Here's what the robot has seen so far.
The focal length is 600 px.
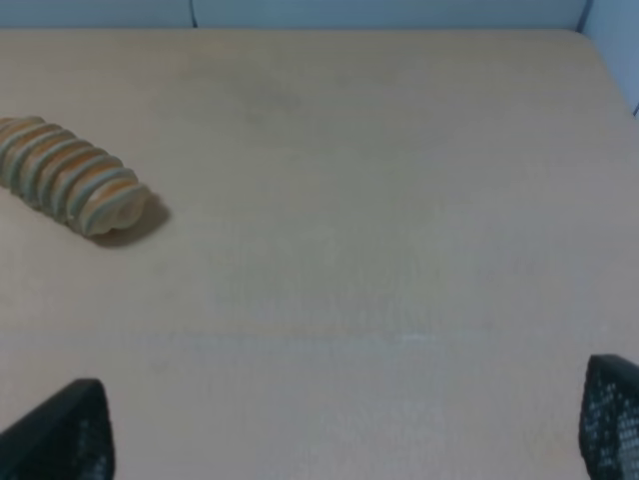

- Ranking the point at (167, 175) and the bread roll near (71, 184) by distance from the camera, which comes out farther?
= point at (167, 175)
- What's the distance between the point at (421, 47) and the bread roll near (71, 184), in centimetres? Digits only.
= 38.1
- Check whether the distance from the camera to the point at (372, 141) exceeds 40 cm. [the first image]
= yes
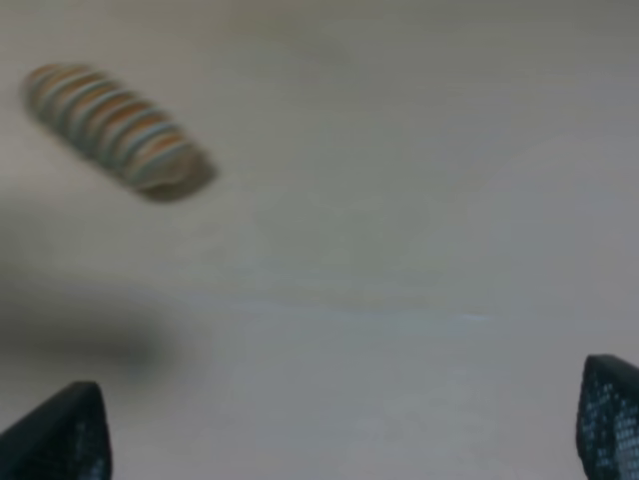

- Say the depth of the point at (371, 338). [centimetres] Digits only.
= 36.3
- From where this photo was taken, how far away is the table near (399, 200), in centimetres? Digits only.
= 43.0
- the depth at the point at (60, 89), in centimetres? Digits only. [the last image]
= 42.7
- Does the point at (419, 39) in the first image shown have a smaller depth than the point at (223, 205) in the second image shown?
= no
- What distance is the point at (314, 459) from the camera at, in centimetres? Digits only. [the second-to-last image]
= 33.3
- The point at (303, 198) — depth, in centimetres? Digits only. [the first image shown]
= 47.3
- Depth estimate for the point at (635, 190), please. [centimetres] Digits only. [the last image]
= 43.5
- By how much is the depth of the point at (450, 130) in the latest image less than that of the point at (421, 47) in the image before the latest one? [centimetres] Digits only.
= 14.9
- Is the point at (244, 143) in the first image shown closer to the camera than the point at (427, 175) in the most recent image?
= no
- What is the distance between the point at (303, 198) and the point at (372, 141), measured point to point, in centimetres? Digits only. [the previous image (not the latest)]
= 9.2
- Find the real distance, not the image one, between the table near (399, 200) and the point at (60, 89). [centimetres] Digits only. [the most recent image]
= 25.1
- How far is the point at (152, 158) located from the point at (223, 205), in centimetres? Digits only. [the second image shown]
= 5.8
